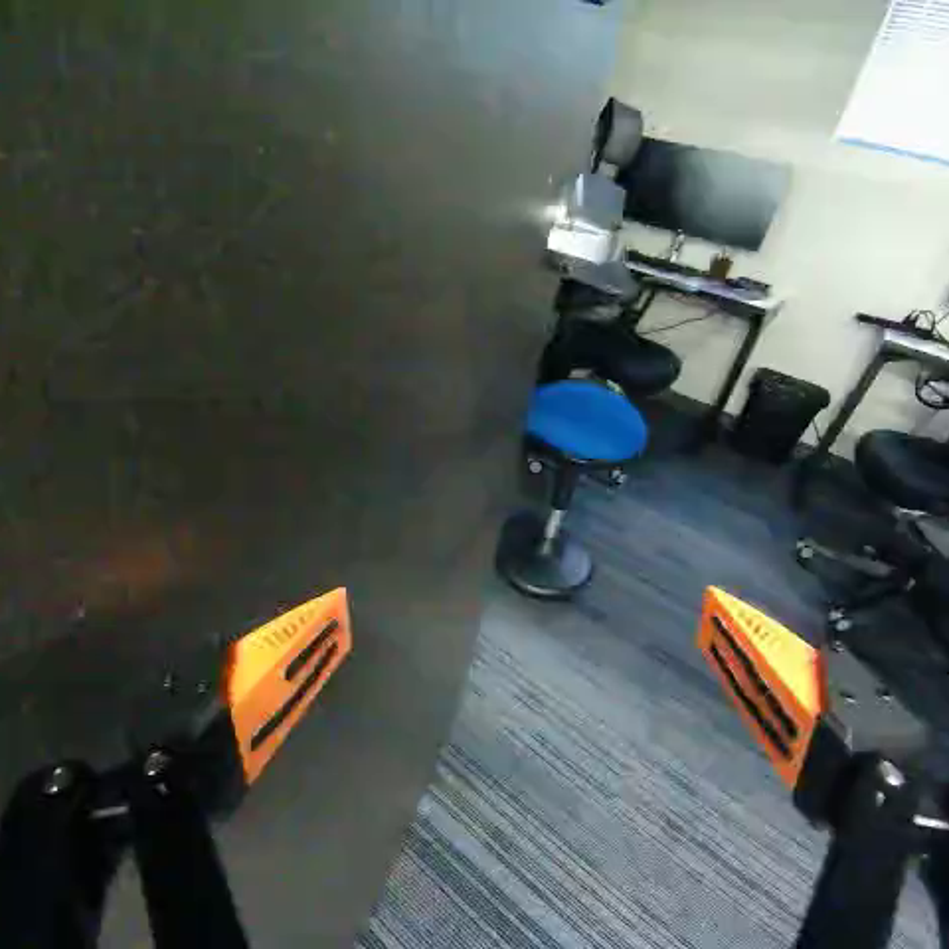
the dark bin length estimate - 43 centimetres
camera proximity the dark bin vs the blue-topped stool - The blue-topped stool
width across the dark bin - 31 centimetres
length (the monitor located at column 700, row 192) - 78 centimetres
